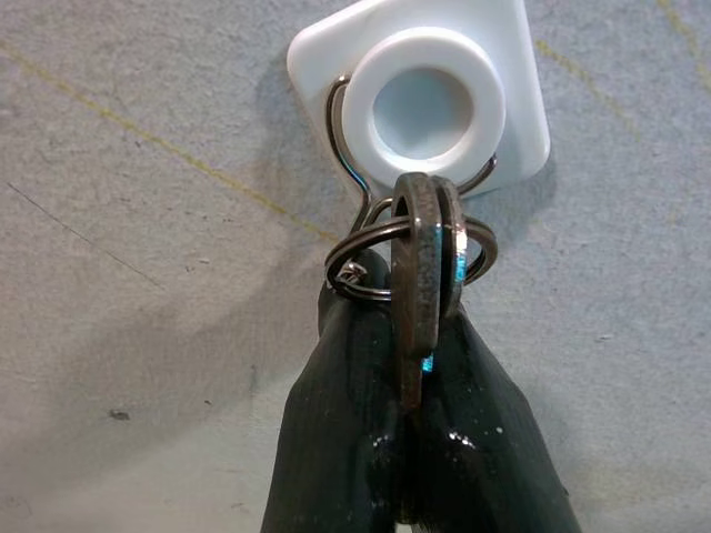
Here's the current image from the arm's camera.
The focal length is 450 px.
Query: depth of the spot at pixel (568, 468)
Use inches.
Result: 6.9
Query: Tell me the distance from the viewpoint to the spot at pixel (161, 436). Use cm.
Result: 20.2
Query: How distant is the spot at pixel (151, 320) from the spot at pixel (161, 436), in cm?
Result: 7.8
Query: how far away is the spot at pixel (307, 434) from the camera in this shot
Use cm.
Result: 6.0
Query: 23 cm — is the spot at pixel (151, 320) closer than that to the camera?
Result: Yes.
